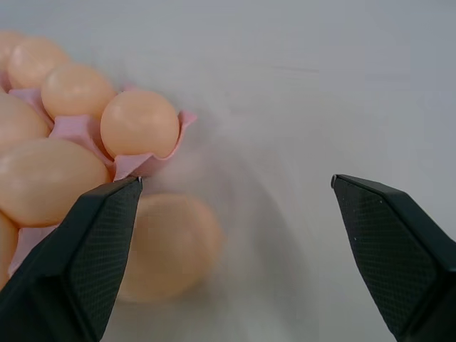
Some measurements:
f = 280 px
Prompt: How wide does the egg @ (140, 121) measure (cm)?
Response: 4.0 centimeters.

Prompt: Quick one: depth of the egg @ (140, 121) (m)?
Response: 0.137 meters.

